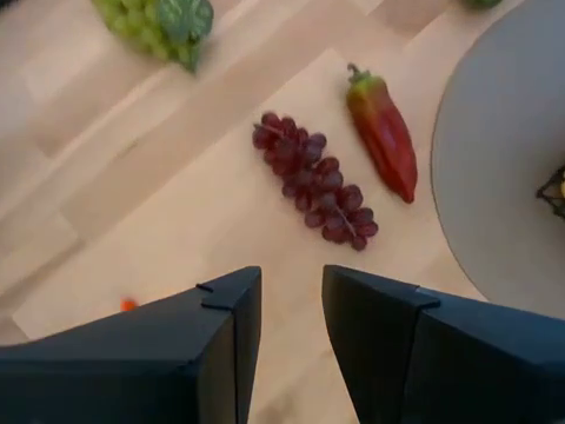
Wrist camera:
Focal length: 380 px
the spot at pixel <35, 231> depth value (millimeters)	357
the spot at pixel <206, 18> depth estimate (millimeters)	346
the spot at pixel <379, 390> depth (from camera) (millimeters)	72
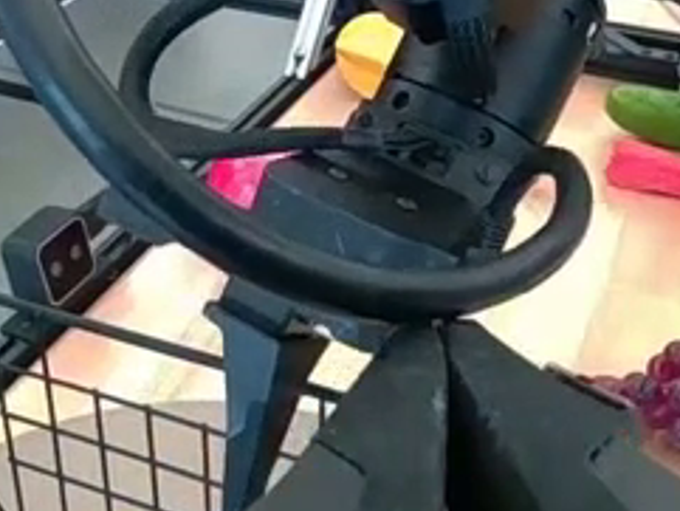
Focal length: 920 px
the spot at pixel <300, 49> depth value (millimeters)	802
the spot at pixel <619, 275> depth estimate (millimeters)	579
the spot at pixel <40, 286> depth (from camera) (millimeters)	530
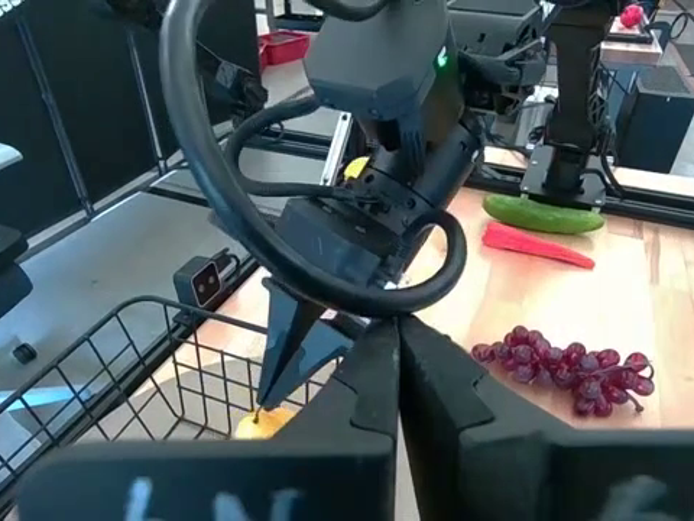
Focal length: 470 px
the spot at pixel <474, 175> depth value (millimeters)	796
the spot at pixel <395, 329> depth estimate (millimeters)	94
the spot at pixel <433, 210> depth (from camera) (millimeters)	242
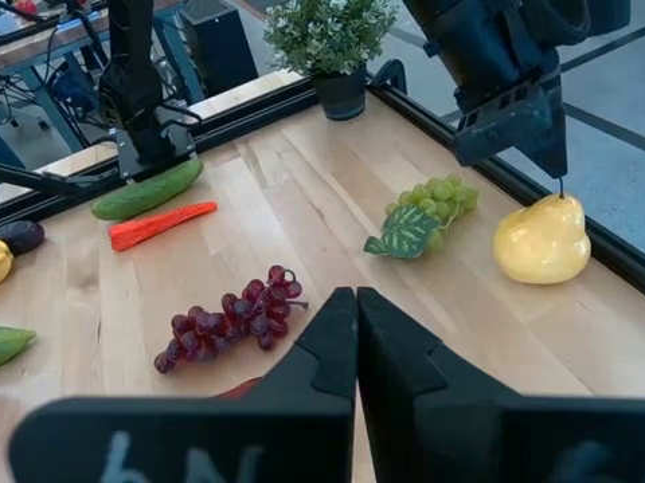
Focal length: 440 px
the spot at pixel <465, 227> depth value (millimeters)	481
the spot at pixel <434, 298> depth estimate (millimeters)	425
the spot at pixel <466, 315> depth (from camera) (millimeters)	404
